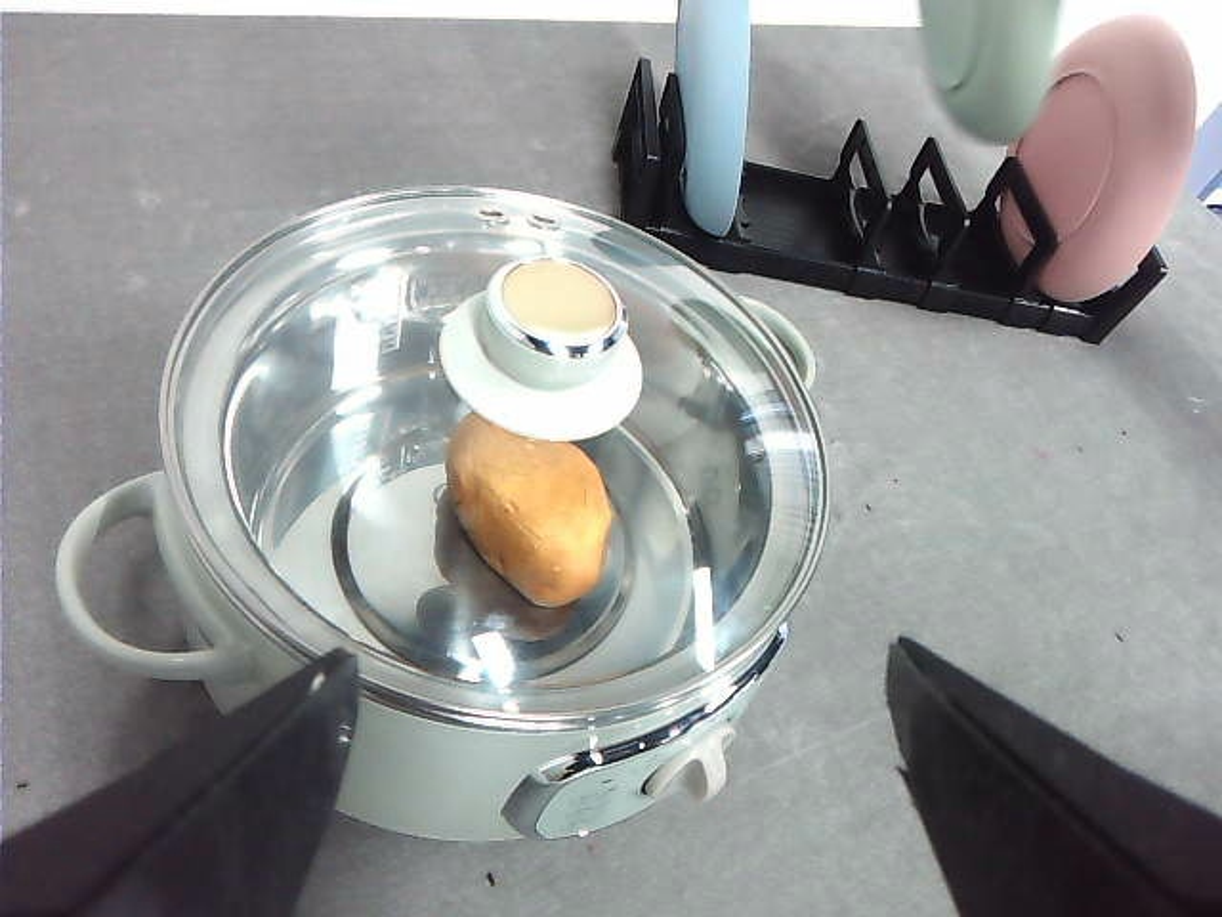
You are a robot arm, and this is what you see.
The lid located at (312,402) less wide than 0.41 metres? yes
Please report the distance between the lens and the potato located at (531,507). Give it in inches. 13.7 inches or so.
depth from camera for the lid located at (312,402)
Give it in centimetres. 36.6 centimetres.
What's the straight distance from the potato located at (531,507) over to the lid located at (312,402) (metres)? They're about 0.106 metres apart.
